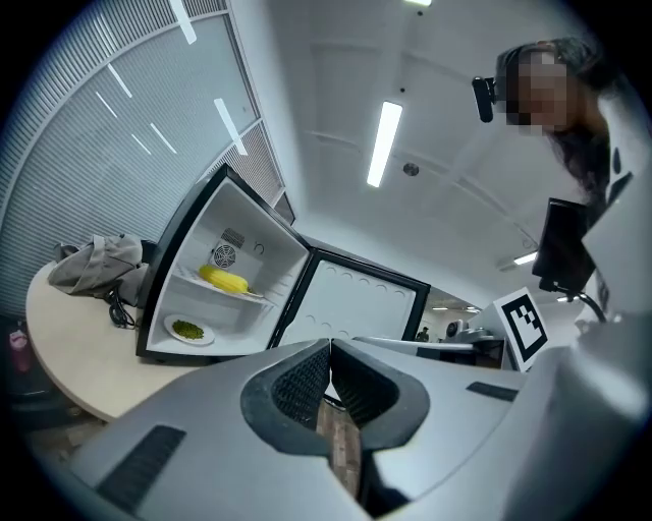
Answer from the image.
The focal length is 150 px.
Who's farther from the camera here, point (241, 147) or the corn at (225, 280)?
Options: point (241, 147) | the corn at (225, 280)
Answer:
point (241, 147)
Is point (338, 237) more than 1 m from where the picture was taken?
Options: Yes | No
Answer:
Yes
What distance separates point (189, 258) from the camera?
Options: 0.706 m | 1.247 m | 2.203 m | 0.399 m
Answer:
0.399 m
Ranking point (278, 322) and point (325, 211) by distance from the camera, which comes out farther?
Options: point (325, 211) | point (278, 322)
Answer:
point (325, 211)
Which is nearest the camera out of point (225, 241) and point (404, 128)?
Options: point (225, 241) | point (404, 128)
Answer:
point (225, 241)
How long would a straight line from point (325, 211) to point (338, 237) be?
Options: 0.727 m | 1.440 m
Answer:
0.727 m
